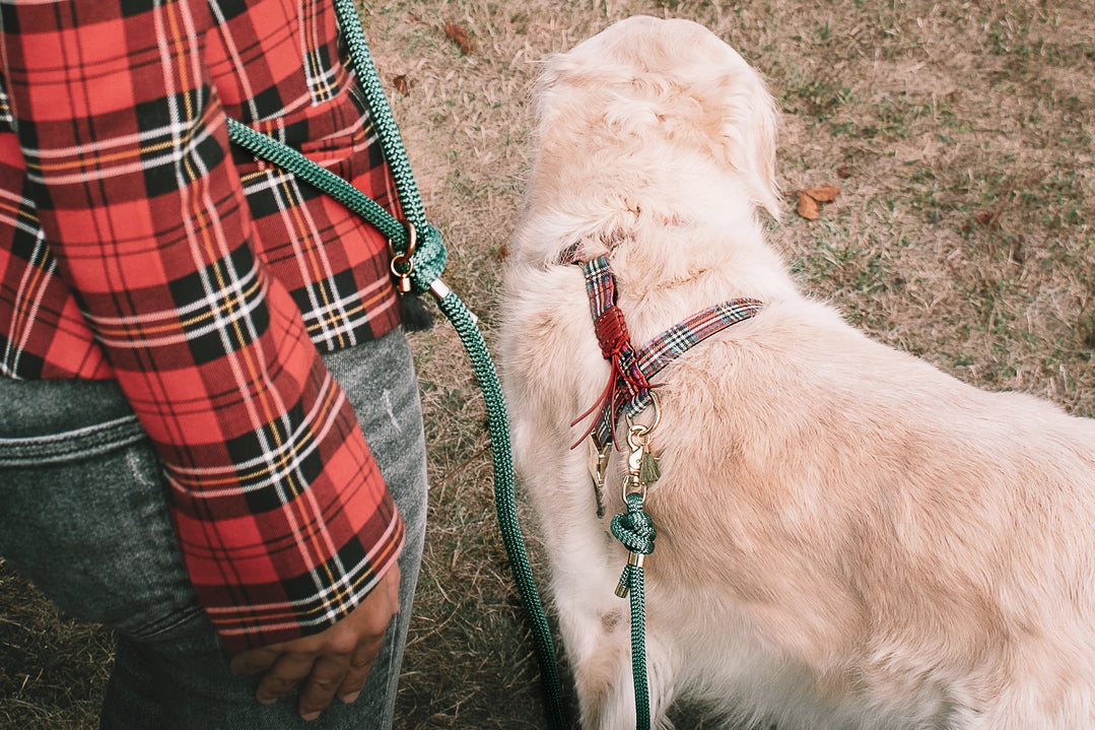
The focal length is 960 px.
From the gold clasp seen at [404, 259], how far is the green rope knot seen at [427, 259]? 0.019 m
Compared to pixel [191, 336], how much farther from the lens is the green rope knot seen at [427, 259]? 0.164 m
The gold clasp seen at [404, 259] is how far from the camera? 0.788 m
what is distance of pixel [54, 457] to the camera 0.662 m
How far would I have to move to get from pixel [210, 562] to pixel [305, 35] in a straight line? 0.390 m
Give an estimate of the distance between pixel [54, 457] and pixel [191, 336]. 0.137 m
what depth is pixel [210, 562] at 0.678 m
